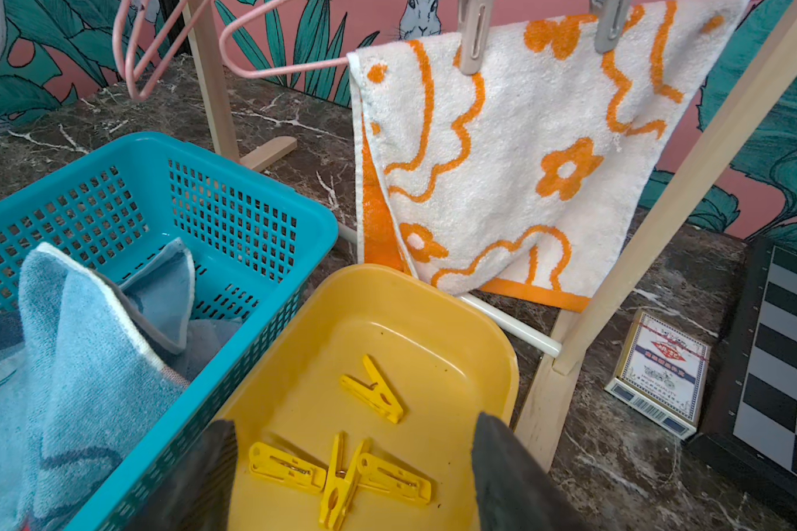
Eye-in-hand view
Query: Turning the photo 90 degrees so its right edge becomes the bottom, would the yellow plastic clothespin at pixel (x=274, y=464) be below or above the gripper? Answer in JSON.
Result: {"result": "above"}
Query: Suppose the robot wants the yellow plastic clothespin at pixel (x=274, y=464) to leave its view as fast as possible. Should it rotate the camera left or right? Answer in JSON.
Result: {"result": "right"}
